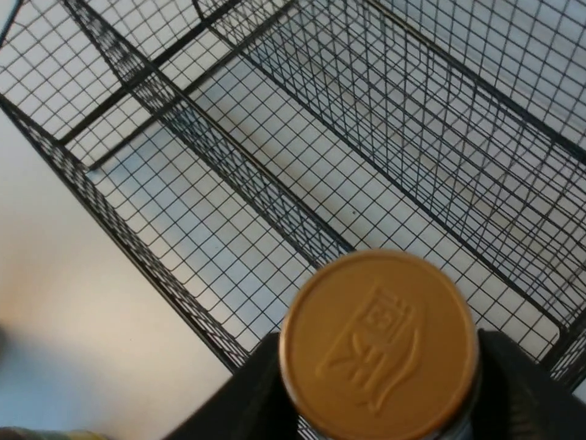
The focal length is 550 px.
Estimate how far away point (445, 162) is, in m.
0.432
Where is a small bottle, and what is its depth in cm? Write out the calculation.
Pixel: (380, 347)
Edge pixels: (279, 344), (478, 344)
Size in the image = 478 − 279 = 199 px
Actual size ≈ 3.3 cm
Distance = focal length × actual size ÷ size in the image = 550 × 3.3 ÷ 199 = 9.1 cm
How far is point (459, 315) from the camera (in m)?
0.093
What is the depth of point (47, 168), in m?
0.468
